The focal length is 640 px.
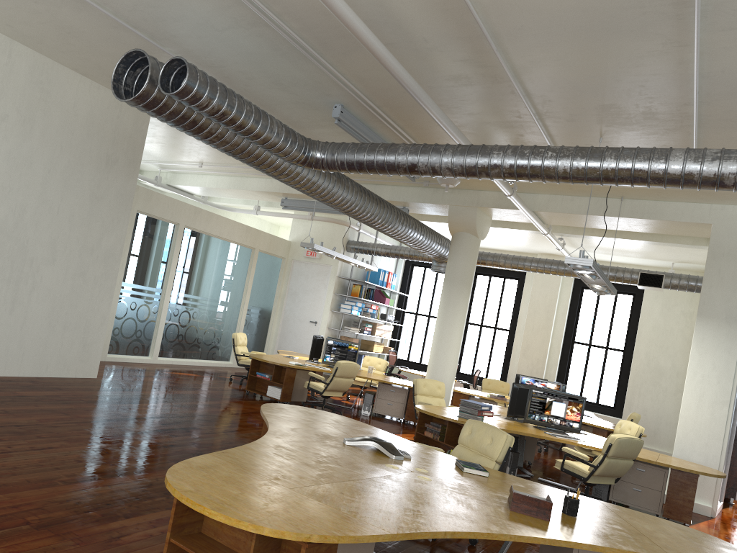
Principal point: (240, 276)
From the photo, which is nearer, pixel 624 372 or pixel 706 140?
pixel 706 140

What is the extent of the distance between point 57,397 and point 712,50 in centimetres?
771

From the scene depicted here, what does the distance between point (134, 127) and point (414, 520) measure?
26.9 feet

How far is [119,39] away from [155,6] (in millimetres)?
1258

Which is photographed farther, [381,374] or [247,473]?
[381,374]

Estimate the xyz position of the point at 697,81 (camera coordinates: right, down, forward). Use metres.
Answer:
(4.05, -1.73, 5.67)

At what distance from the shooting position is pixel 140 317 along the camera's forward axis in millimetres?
13203

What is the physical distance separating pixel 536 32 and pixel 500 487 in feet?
12.4

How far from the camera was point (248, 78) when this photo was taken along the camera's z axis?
803 centimetres

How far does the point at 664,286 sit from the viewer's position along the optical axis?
12.0 metres

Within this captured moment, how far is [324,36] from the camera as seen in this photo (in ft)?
20.9

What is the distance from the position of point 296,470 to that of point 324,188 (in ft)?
18.3

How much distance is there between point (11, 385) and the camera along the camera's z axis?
8400 millimetres

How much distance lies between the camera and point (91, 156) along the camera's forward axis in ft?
31.5

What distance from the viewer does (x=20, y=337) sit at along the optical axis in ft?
29.7

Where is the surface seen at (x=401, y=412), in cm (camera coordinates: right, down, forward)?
(306, 258, 1212)

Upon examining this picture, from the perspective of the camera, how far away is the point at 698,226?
968 cm

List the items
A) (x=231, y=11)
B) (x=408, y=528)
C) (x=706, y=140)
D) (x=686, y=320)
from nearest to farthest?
(x=408, y=528), (x=231, y=11), (x=706, y=140), (x=686, y=320)

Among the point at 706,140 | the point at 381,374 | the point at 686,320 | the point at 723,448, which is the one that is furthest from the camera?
the point at 686,320

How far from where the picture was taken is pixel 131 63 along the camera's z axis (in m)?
6.28

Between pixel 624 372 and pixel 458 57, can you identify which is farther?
pixel 624 372

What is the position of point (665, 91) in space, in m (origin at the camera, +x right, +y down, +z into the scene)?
(4.05, -1.77, 6.09)

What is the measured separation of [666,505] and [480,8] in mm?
6569
